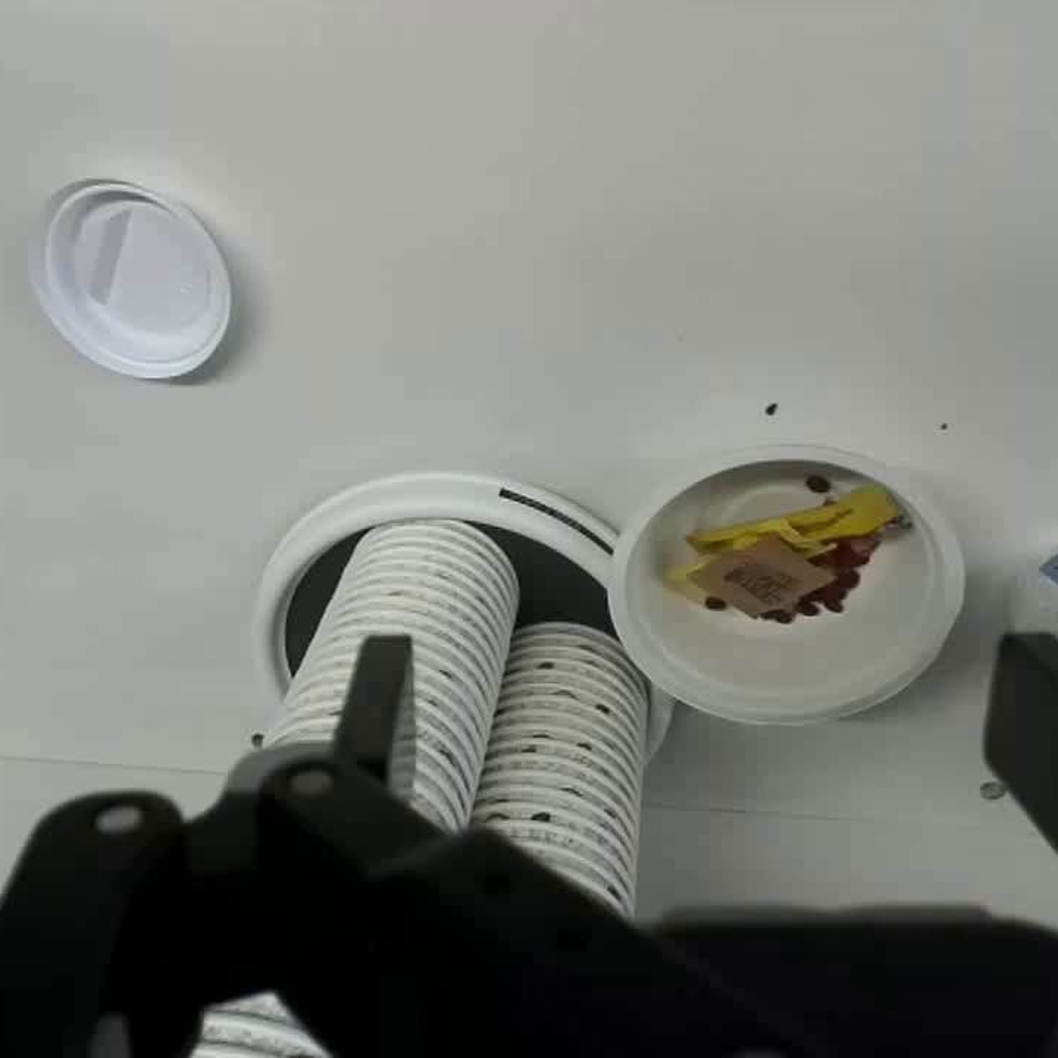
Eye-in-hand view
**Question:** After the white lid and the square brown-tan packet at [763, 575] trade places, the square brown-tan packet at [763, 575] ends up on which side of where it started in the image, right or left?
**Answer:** Left

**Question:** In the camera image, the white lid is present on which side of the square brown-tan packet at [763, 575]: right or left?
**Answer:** Left

